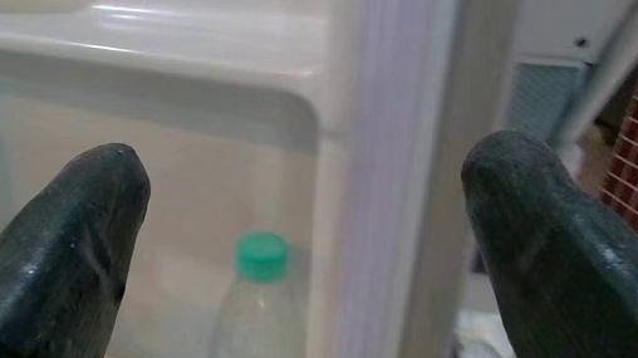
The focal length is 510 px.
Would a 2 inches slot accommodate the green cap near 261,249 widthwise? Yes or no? yes
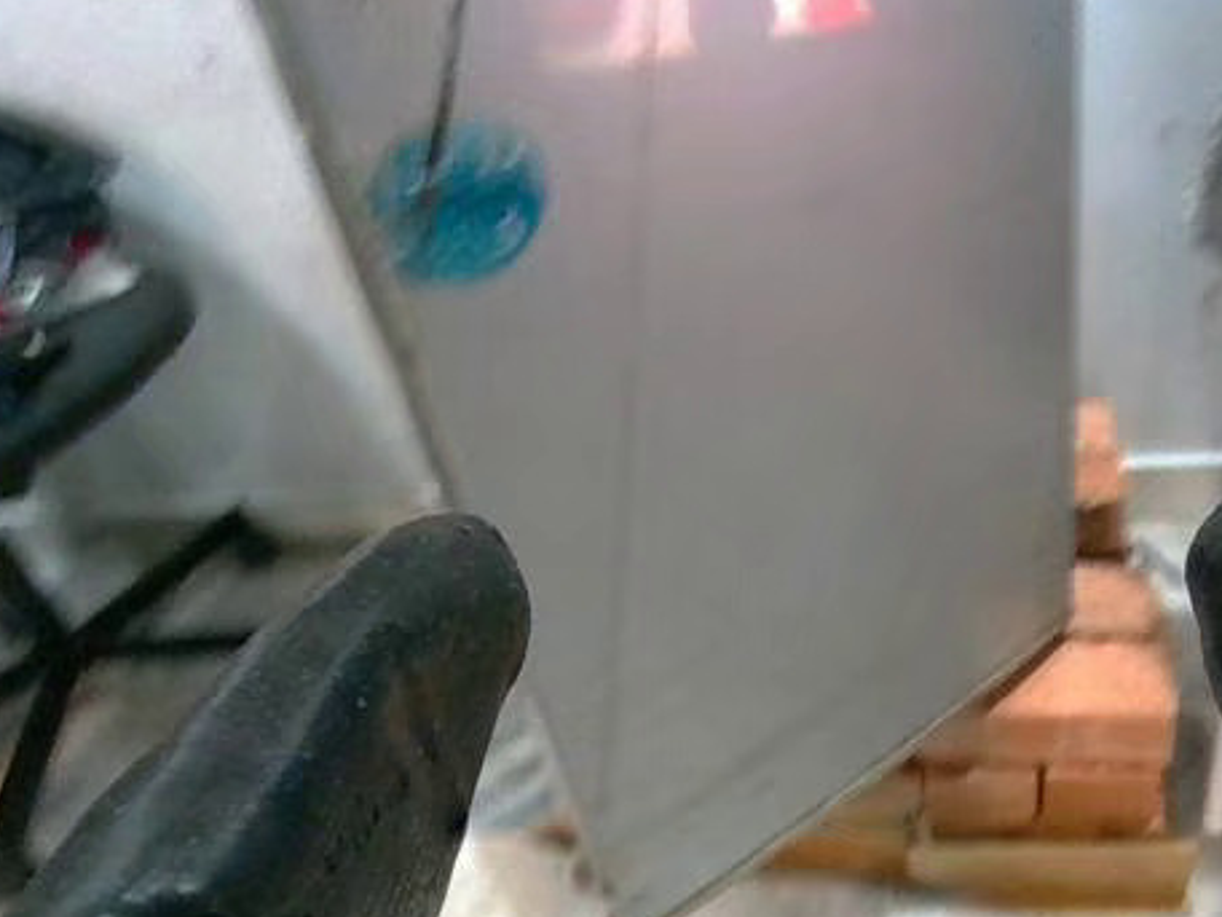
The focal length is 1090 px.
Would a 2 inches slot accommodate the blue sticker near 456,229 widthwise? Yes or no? no
